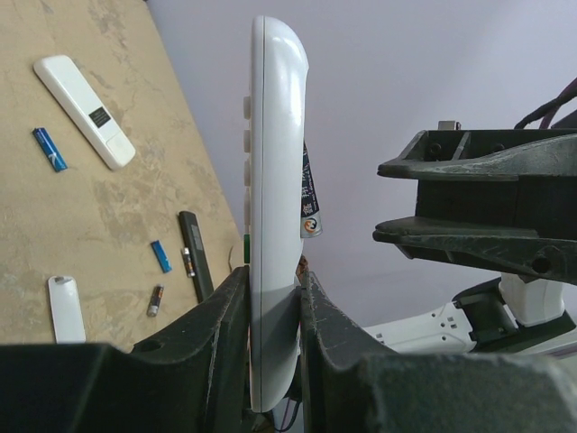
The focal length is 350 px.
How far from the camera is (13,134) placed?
0.311m

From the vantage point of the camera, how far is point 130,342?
13.89 inches

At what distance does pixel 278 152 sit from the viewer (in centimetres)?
11.1

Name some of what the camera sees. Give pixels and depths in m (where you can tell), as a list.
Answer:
- white remote control (275,135): 0.109 m
- dark window (101,116)

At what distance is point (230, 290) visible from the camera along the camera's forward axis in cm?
11.6

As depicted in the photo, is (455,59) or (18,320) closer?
(18,320)

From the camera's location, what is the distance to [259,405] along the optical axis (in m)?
0.132

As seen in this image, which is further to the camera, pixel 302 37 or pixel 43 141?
pixel 302 37

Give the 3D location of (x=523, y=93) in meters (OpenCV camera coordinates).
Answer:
(0.459, -0.252, 0.696)

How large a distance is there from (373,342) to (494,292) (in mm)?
508

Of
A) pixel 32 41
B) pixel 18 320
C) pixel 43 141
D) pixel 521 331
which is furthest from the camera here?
pixel 521 331

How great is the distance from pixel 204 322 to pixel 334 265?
72.1cm

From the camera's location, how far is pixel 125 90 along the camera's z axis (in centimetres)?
52.6

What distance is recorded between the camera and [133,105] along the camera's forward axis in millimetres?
532

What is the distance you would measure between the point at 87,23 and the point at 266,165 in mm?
546

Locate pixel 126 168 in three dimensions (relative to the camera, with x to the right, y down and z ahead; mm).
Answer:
(-219, -67, 457)

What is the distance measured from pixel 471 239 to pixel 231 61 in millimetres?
753

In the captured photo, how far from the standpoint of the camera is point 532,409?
0.100 feet
